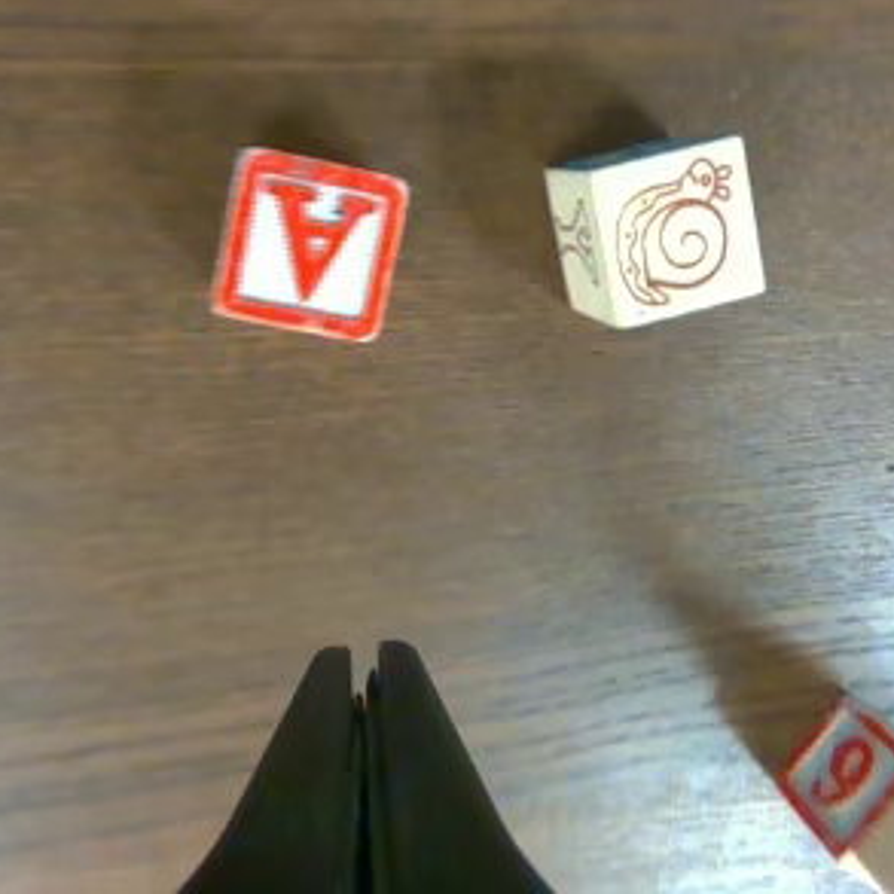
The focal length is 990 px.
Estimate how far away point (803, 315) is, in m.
0.222
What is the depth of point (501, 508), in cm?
22.2
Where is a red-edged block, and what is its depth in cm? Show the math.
Pixel: (315, 224)
Opposite edges: (227, 229), (395, 262)
Size in pixels = √((395 − 227)² + (262 − 229)²) = 171 px
True size ≈ 3.0 cm
Depth = focal length × true size / size in pixels = 990 × 3.0 / 171 = 17.4 cm
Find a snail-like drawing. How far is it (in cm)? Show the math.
Pixel: (666, 224)
Opposite edges: (666, 305), (675, 183)
Size in pixels = √((675 − 666)² + (305 − 183)²) = 122 px
True size ≈ 2.2 cm
Depth = focal length × true size / size in pixels = 990 × 2.2 / 122 = 17.9 cm
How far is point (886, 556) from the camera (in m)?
0.237
